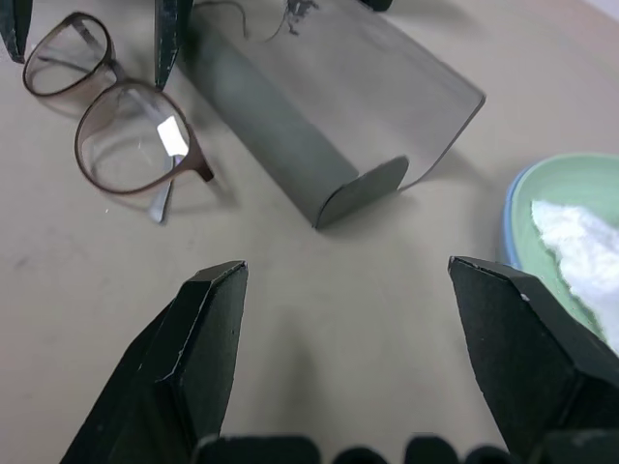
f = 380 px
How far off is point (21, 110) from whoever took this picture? About 16.3 cm from the camera.
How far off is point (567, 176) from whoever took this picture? About 19.1 cm from the camera.
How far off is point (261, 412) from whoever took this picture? About 11.6 cm from the camera.
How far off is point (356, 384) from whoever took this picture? About 13.0 cm from the camera.
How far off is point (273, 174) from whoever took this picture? About 17.3 cm from the camera.
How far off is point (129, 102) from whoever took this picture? About 18.0 cm from the camera.
